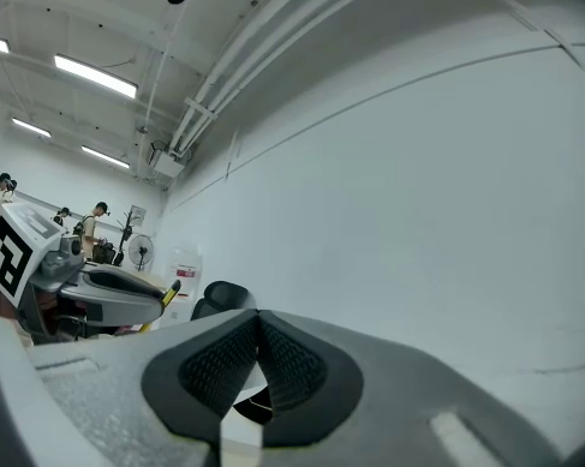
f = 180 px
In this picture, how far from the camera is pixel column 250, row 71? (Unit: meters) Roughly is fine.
1.1 m from the camera.
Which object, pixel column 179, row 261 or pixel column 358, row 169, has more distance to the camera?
I think pixel column 179, row 261.
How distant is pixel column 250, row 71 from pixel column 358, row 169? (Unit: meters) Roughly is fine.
The distance is about 1.3 m.
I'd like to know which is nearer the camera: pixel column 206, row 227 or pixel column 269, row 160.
Pixel column 269, row 160 is closer.
